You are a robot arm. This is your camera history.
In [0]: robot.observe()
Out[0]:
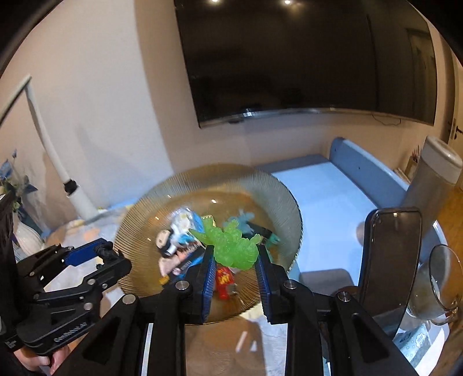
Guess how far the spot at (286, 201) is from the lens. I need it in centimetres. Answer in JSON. {"answer_cm": 24.5}
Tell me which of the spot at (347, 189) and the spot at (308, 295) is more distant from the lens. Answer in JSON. {"answer": "spot at (347, 189)"}
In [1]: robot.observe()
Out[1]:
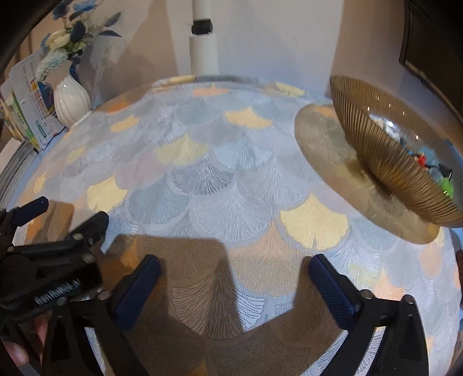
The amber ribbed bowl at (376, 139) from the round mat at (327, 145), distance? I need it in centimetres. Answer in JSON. {"answer_cm": 8.6}
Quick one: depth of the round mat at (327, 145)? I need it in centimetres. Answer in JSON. {"answer_cm": 17.8}
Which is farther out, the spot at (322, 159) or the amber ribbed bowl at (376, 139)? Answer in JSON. {"answer": "spot at (322, 159)"}
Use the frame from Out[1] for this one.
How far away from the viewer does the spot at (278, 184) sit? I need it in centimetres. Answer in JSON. {"answer_cm": 14.4}
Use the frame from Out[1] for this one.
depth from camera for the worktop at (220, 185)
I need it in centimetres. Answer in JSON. {"answer_cm": 14.4}
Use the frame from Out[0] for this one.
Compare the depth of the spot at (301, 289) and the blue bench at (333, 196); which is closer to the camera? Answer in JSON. {"answer": "spot at (301, 289)"}
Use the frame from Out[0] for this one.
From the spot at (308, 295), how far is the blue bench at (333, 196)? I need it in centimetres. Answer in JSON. {"answer_cm": 32.2}
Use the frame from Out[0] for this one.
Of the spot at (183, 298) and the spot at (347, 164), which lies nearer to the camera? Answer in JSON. {"answer": "spot at (183, 298)"}
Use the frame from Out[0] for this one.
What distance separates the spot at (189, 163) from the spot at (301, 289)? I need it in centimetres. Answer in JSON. {"answer_cm": 38.9}
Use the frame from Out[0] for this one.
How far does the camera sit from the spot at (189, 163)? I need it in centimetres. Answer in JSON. {"answer_cm": 41.0}
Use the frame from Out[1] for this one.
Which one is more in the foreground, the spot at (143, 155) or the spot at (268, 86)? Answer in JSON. {"answer": "spot at (143, 155)"}
